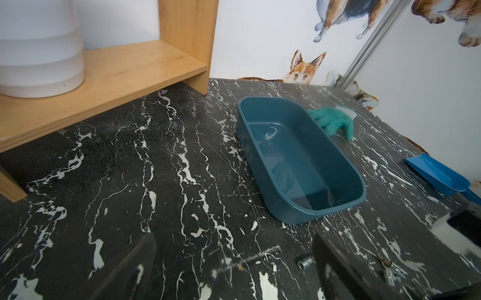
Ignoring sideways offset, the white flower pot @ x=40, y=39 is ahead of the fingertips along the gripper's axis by 13 centimetres.
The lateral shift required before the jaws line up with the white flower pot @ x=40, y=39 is 20 centimetres to the left.
